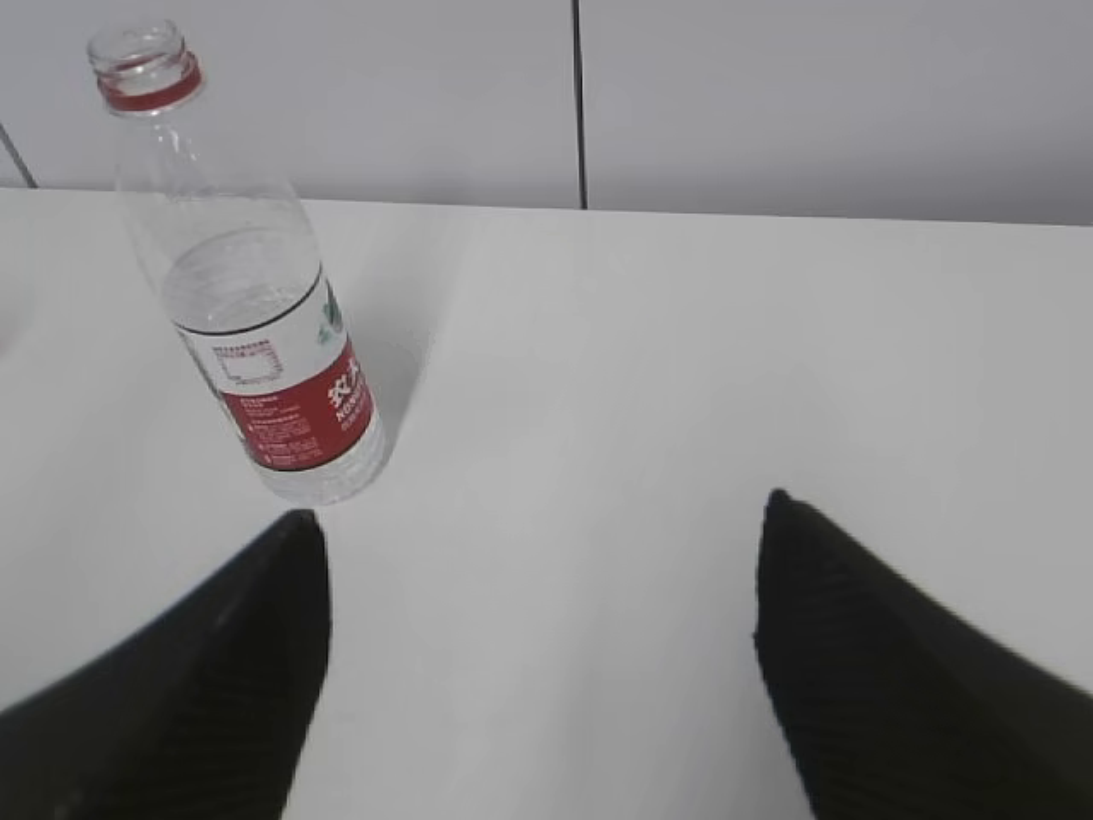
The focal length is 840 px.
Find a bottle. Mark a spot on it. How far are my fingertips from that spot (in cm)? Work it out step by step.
Where the fingertips would meet: pixel (542, 554), depth ≈ 12.1 cm
Bottle: pixel (226, 246), depth ≈ 29.6 cm
Forward = object depth − fingertip depth = 29.6 − 12.1 = 17.5 cm
Right of the fingertips ≈ -11.3 cm
Down from the fingertips ≈ -7.2 cm
Straight-line distance = √(forward² + right² + down²) = √(17.5² + (-11.3)² + (-7.2)²) = 22.0 cm
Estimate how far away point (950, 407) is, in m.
0.43
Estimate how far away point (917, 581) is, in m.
0.36
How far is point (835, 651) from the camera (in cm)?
9.3
